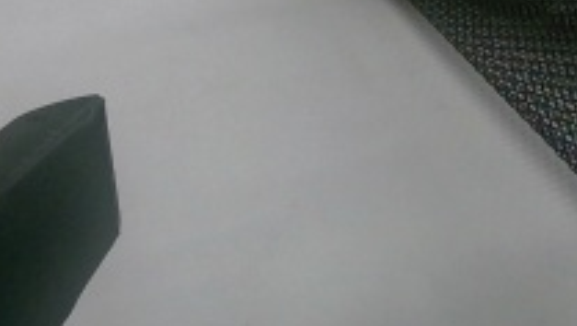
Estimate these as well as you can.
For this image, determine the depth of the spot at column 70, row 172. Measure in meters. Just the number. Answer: 0.086
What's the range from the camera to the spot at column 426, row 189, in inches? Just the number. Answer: 7.5
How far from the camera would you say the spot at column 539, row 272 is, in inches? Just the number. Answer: 6.6
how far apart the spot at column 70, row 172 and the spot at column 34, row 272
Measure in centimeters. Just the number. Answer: 1.5
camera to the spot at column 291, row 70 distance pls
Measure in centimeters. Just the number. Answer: 23.5
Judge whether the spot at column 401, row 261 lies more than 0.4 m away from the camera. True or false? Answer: False
